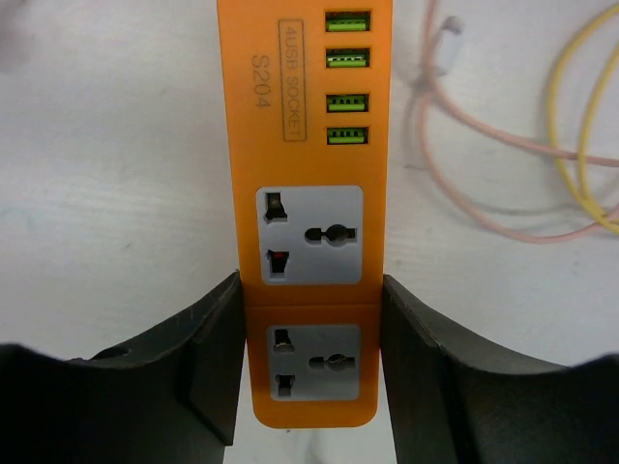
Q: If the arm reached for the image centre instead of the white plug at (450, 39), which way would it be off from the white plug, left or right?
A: Left
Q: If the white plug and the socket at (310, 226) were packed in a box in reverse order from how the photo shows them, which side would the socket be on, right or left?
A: Right
